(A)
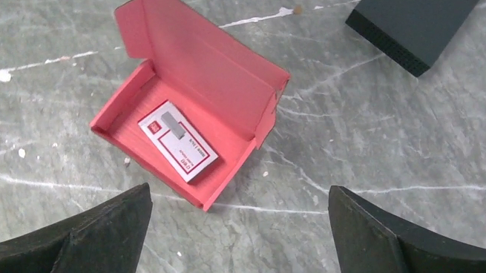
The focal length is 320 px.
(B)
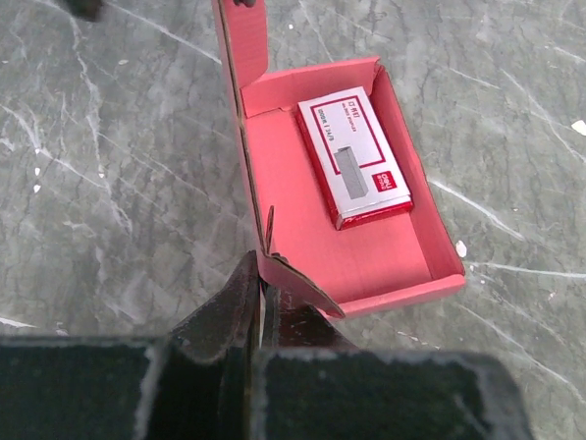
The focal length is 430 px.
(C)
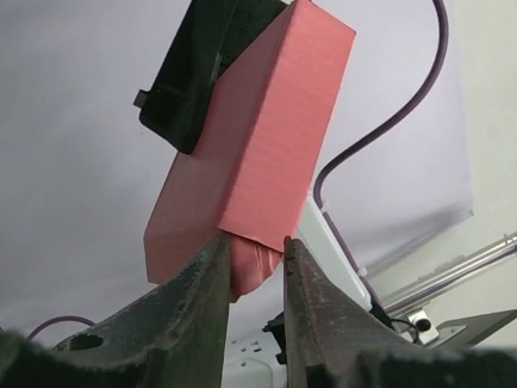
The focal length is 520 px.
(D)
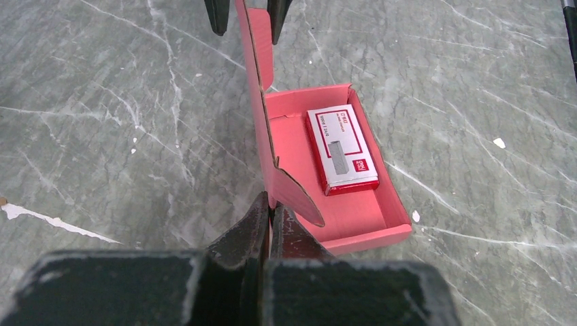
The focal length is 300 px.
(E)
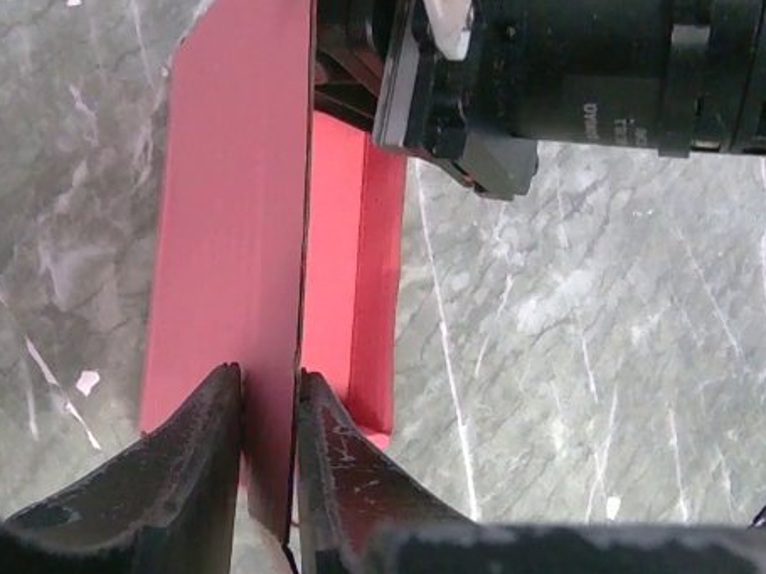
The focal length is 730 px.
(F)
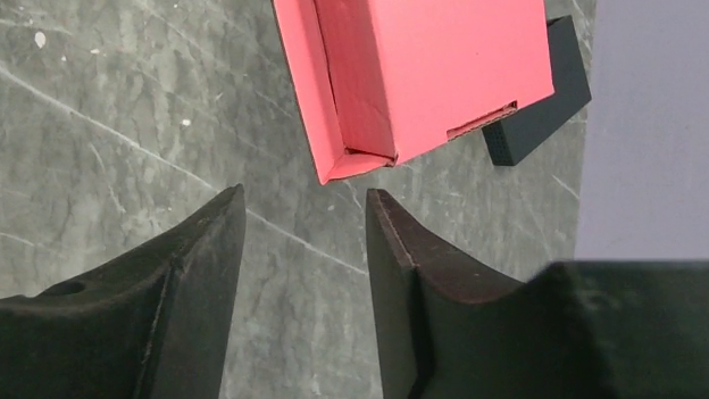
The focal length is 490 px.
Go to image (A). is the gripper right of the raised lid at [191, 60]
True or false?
True
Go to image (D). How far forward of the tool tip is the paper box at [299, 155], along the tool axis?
7.3 centimetres
